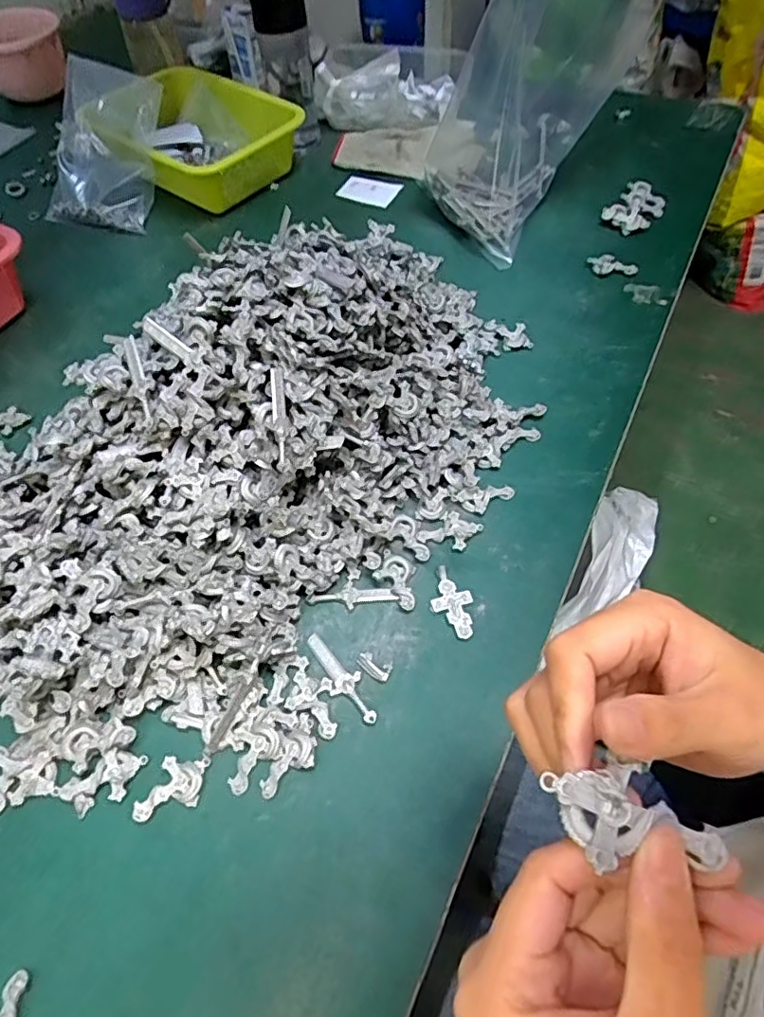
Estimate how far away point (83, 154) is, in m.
0.675
